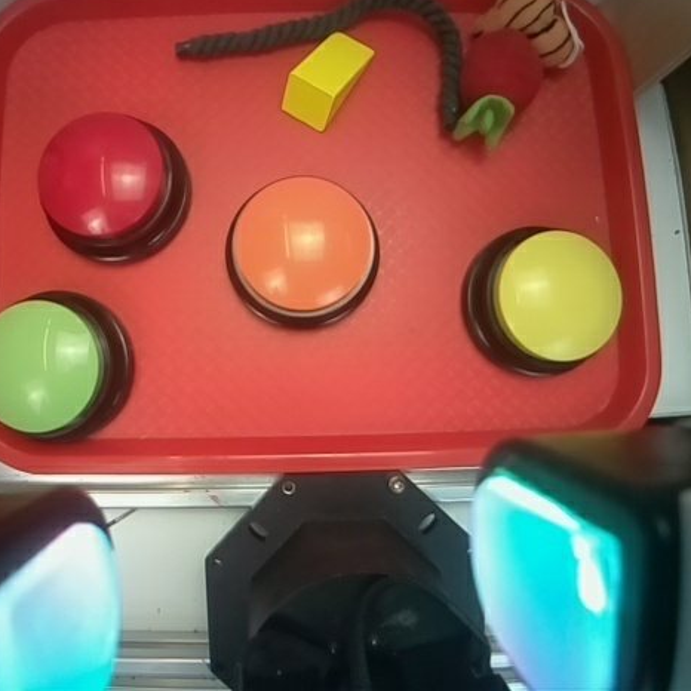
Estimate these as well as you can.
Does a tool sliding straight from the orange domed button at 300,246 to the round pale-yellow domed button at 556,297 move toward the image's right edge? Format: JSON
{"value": "yes"}
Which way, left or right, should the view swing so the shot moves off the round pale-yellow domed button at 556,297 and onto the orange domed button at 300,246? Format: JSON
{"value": "left"}
